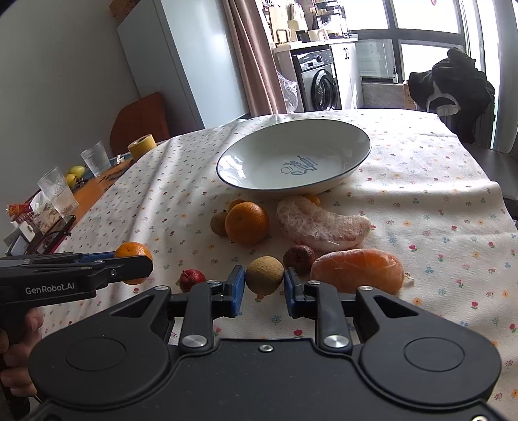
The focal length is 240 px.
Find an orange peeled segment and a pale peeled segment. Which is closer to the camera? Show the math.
Orange peeled segment: at (359, 270), depth ≈ 16.7 cm
Pale peeled segment: at (320, 223), depth ≈ 21.3 cm
Comparison: 16.7 < 21.3
Closer to the camera: orange peeled segment
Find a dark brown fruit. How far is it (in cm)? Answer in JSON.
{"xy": [298, 256], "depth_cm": 19.1}
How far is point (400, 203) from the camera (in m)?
0.229
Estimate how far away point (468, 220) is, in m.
0.184
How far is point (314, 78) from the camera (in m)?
1.628
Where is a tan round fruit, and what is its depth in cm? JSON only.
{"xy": [264, 275], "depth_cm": 13.5}
